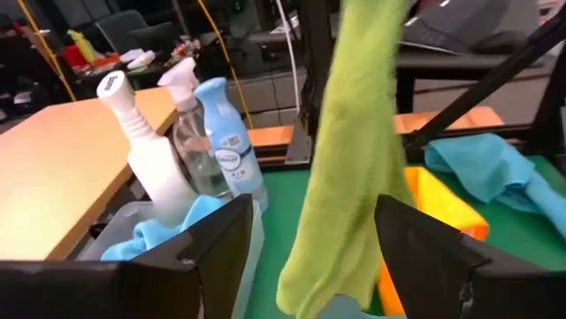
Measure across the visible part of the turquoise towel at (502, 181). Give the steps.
Real span: about 7.6 cm
Edges: (490, 201), (520, 154)
Span in pixels = sqrt((520 - 490)^2 + (201 - 154)^2) = 56 px
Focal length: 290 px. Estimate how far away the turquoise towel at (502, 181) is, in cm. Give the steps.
Distance = focal length * real span / span in pixels = 290 * 7.6 / 56 = 39.4 cm
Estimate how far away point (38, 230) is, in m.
0.580
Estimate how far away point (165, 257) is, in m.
0.063
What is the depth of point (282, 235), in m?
0.461
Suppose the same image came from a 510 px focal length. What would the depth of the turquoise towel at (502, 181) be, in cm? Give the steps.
Distance = focal length * real span / span in pixels = 510 * 7.6 / 56 = 69.2 cm
